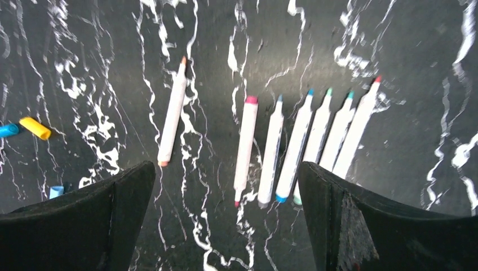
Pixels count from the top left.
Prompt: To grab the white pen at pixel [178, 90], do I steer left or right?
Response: Left

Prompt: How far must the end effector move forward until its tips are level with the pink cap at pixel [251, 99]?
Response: 4 in

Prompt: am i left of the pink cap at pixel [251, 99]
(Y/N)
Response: Y

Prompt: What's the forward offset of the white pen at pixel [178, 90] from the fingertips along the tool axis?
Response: 4 in

